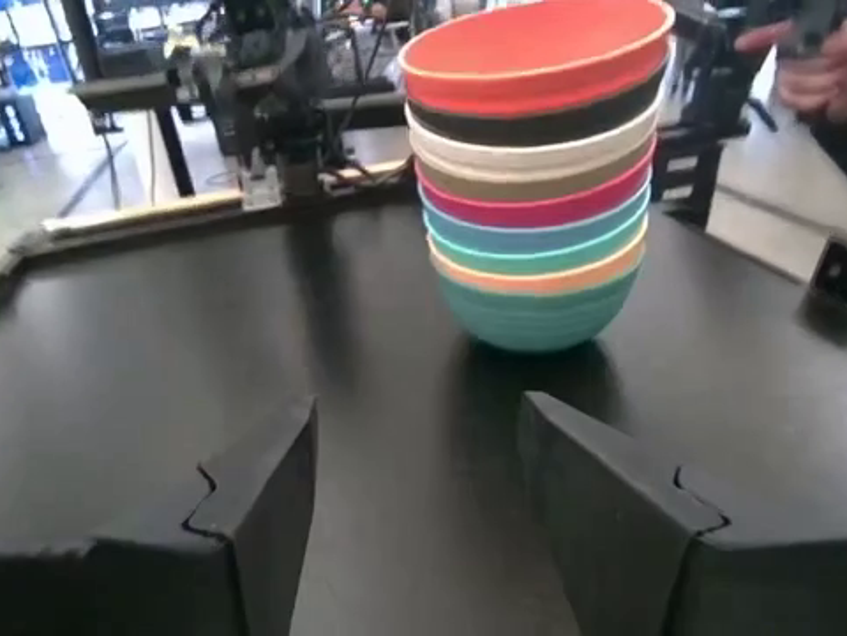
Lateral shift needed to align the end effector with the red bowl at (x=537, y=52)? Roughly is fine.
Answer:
0.10 meters to the right.
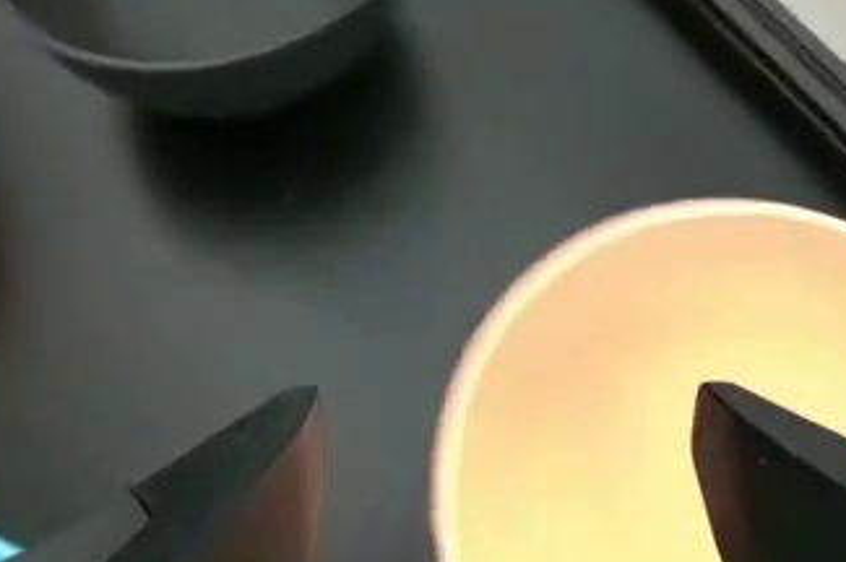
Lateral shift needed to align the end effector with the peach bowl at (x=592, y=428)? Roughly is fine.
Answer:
0.04 meters to the right.
